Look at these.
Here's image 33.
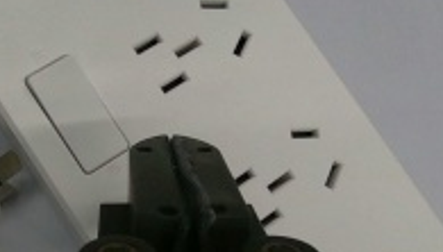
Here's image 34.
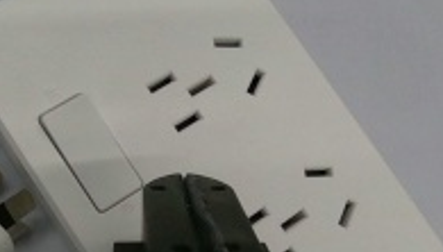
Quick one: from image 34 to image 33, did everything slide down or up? up
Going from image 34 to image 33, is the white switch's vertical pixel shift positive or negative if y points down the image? negative
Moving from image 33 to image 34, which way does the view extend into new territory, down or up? up
